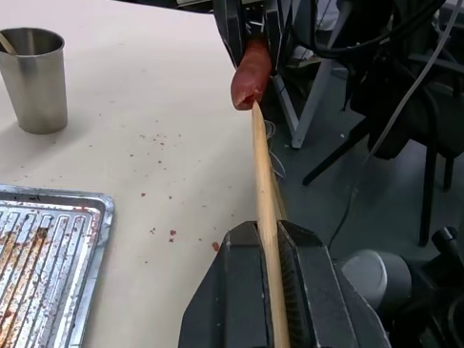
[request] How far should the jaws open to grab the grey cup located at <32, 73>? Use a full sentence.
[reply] The width of the grey cup located at <32, 73> is 0.055 metres.
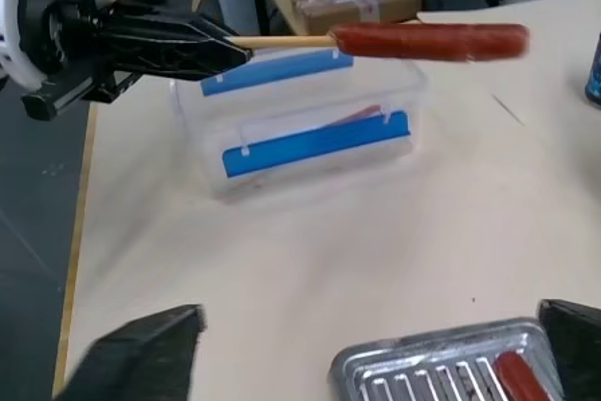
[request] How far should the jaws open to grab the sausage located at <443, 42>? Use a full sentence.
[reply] The width of the sausage located at <443, 42> is 0.016 metres.
